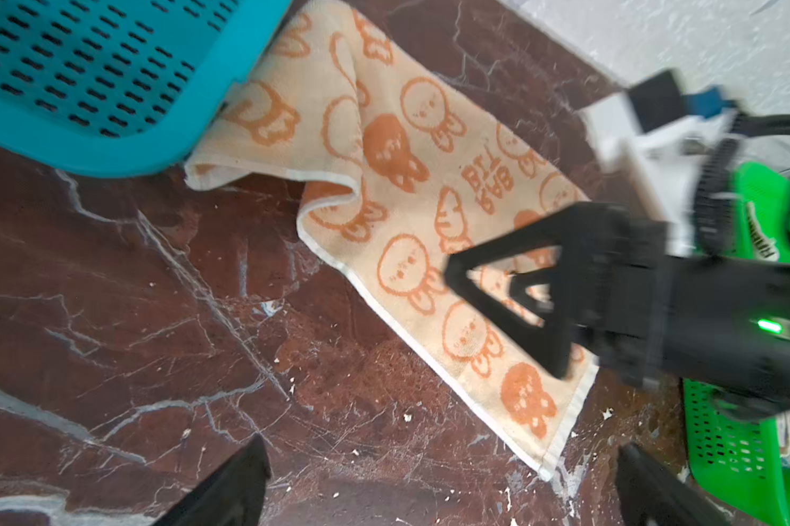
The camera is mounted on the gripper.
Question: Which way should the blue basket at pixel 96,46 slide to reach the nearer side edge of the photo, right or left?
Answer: Left

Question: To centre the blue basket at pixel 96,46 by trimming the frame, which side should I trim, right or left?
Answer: Right

